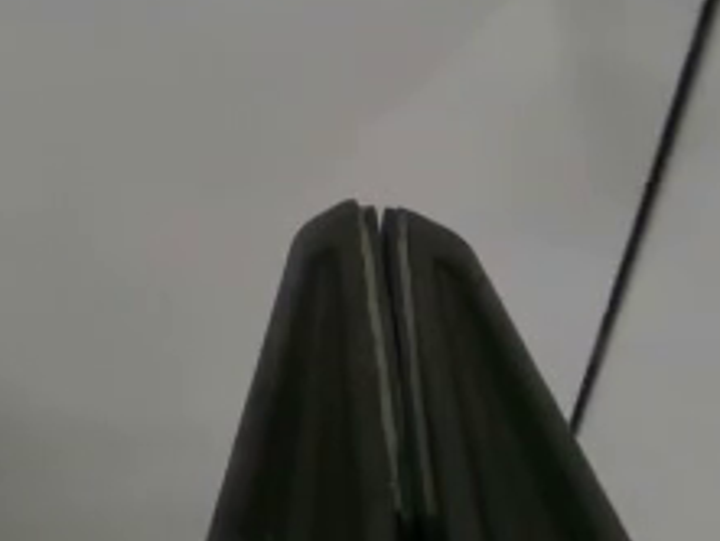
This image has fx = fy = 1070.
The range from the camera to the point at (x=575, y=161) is 296 mm.
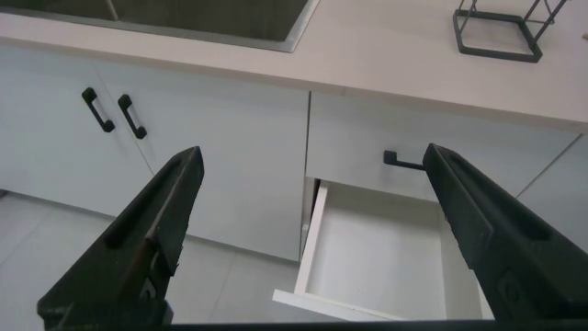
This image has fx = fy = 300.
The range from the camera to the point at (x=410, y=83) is 410 mm.
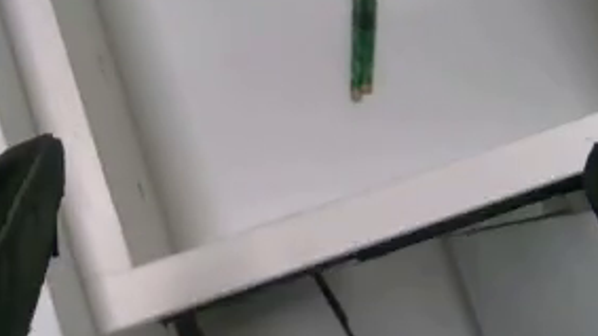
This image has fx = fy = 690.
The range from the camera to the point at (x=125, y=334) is 257 mm.
